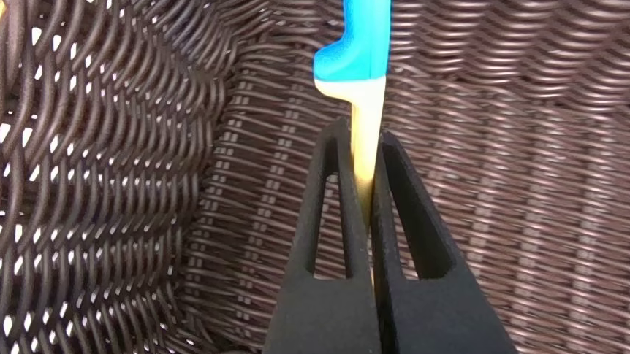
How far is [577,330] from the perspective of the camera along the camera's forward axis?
18.2 cm

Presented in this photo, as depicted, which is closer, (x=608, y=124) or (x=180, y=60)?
(x=180, y=60)

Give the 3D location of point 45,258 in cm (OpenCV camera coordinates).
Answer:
(-7.1, 2.1, 12.5)

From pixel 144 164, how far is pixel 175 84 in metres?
0.030

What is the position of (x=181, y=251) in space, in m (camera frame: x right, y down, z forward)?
(-0.052, 0.029, 0.186)

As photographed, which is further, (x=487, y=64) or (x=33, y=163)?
(x=487, y=64)

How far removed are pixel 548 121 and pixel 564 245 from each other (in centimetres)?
5.0

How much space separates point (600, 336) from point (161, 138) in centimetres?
18.0

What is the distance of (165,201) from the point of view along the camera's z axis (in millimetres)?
173

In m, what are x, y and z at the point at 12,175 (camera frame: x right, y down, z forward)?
(-0.071, 0.000, 0.110)

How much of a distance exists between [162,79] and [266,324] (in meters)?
0.100

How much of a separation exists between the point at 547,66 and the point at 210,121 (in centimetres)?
13.0

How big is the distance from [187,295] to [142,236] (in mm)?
33

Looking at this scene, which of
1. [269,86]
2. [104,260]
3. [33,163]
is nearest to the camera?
[33,163]

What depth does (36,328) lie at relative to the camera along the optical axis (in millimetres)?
126

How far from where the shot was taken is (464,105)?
19.2 centimetres

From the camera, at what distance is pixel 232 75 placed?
0.194 m

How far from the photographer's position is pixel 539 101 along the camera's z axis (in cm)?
19.2

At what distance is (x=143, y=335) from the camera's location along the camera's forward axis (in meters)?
0.168

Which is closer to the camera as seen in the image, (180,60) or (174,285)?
(180,60)

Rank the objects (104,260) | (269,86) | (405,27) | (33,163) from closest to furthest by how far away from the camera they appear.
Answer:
(33,163)
(104,260)
(405,27)
(269,86)

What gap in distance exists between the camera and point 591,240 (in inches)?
7.34

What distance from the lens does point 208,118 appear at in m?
0.186
